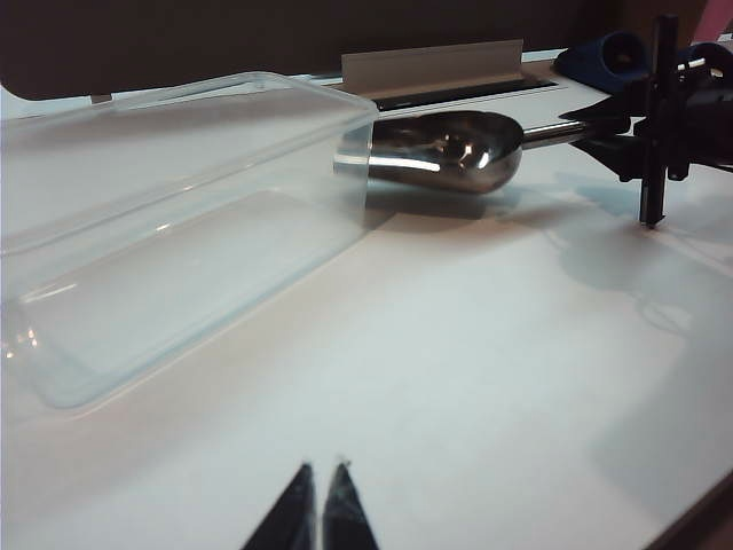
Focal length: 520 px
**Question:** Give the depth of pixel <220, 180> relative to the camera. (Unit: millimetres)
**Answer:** That's 276 mm.

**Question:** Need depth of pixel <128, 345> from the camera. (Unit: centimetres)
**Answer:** Looks like 30.4 cm.

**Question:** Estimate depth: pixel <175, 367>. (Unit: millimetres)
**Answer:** I'd estimate 304 mm.

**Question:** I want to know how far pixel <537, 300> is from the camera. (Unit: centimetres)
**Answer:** That's 37.9 cm.

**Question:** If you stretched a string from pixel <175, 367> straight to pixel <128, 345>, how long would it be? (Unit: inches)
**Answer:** Somewhere around 1.2 in.

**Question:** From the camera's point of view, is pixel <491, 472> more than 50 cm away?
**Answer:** Nope

